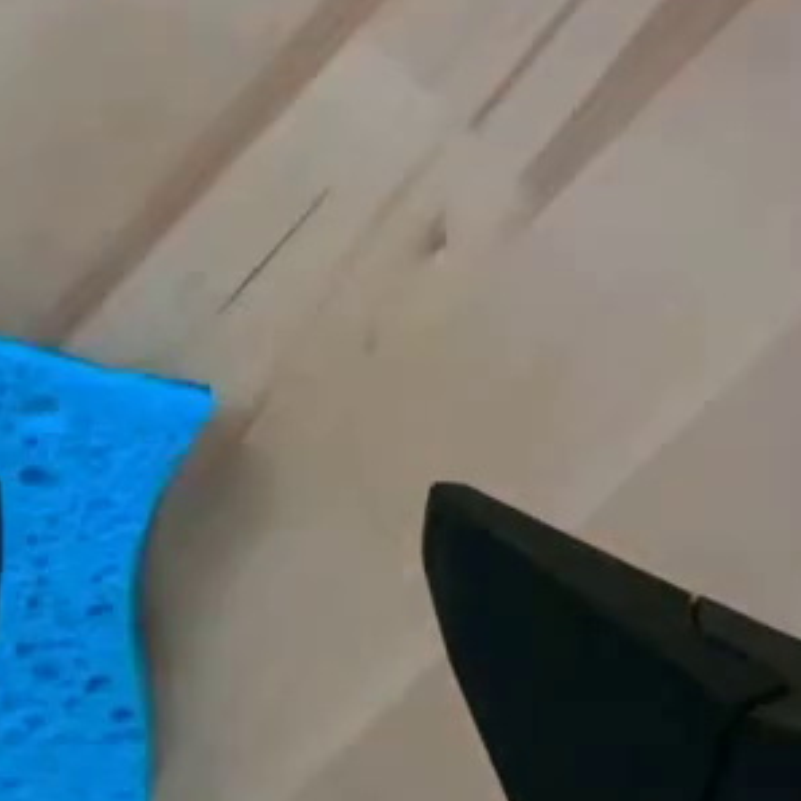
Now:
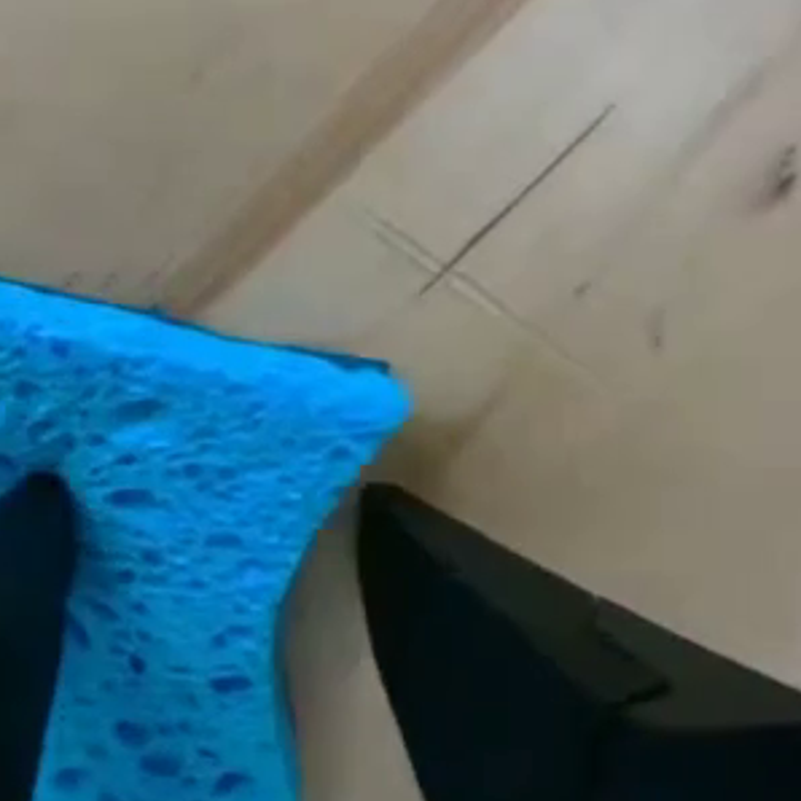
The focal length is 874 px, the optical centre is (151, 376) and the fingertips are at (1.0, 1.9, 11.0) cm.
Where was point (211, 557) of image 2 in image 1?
[91, 516]
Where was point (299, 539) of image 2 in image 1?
[148, 500]
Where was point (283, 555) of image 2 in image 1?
[138, 512]
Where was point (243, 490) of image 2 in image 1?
[110, 464]
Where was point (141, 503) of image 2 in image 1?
[42, 478]
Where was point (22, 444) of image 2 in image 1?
out of view
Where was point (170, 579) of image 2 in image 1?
[63, 536]
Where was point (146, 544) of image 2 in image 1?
[47, 510]
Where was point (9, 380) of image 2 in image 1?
out of view
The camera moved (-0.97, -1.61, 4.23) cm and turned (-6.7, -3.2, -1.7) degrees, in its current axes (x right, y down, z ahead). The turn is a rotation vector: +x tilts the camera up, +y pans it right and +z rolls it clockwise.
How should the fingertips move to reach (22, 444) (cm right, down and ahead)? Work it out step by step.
In image 1: out of view, so can't triangulate
Estimated depth ≈ 9.2 cm
Right of the camera = (x − centre x) × depth / focal length = (22 − 151) × 9.2 / 874 = -1.4 cm
Down from the camera = (y − centre y) × depth / focal length = (444 − 376) × 9.2 / 874 = 0.7 cm
From the fingertips = (right, down, depth) − fingertips = (-1.4, 0.7, 9.2) − (1.0, 1.9, 11.0) = (-2.4, -1.2, -1.8) cm
If I closed now, would that point be between the fingertips? maybe
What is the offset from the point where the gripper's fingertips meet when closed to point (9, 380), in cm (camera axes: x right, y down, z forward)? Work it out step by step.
In image 1: out of view, so can't triangulate
Estimated depth ≈ 9.0 cm
Right of the camera = (x − centre x) × depth / focal length = (9 − 151) × 9.0 / 874 = -1.5 cm
Down from the camera = (y − centre y) × depth / focal length = (380 − 376) × 9.0 / 874 = 0.0 cm
From the fingertips = (right, down, depth) − fingertips = (-1.5, 0.0, 9.0) − (1.0, 1.9, 11.0) = (-2.5, -1.9, -2.0) cm
If I closed now, would that point be between the fingertips? no
